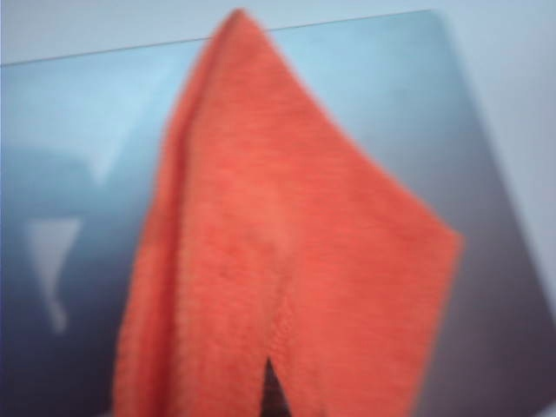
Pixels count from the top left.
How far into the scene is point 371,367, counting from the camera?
13.1 centimeters
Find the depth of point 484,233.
22.2 centimeters
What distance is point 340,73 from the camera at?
20.2 centimeters
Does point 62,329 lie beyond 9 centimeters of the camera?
yes
